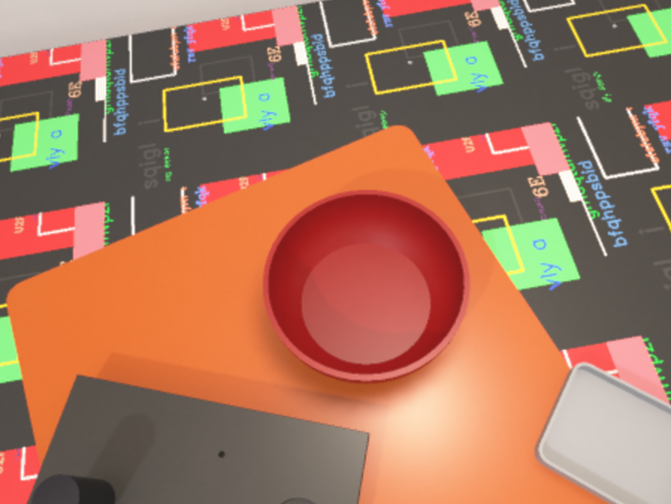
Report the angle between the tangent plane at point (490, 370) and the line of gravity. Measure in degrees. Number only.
90
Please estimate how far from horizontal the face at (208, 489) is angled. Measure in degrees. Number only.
0
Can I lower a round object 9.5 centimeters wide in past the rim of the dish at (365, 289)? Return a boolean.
true
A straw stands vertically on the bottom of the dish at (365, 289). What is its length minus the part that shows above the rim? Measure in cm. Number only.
4.4
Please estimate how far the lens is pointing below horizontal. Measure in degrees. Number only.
64
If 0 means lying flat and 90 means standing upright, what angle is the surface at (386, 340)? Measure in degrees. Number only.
0
